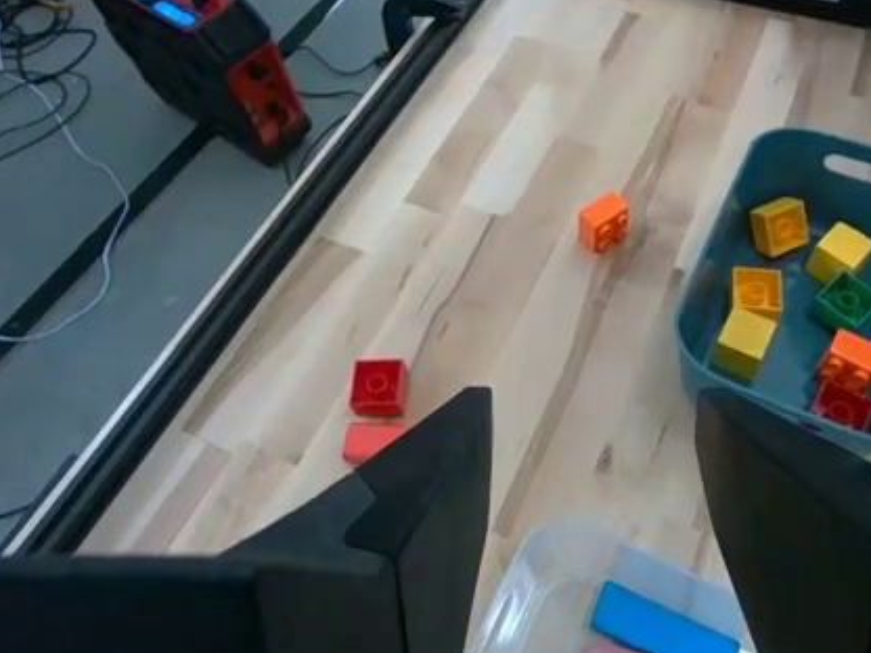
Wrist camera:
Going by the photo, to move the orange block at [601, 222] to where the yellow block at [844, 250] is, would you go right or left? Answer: Right
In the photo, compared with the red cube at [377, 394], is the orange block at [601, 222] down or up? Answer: Up
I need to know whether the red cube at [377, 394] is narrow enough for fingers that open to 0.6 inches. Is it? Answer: No
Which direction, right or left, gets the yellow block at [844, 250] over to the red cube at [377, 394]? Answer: Left
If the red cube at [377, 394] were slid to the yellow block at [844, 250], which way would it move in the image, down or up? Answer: Up
